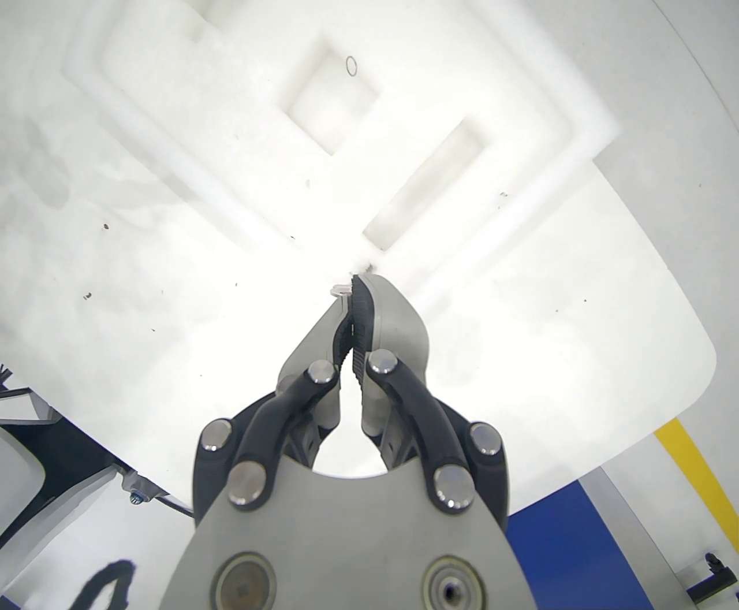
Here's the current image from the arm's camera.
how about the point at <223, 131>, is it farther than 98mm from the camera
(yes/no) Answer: Yes.
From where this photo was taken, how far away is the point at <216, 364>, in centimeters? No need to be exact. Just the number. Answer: 28
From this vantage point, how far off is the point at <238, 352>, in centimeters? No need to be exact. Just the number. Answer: 28
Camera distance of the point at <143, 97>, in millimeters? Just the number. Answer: 172
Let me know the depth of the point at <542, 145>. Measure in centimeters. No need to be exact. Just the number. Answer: 16
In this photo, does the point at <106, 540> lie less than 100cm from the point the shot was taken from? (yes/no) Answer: No.
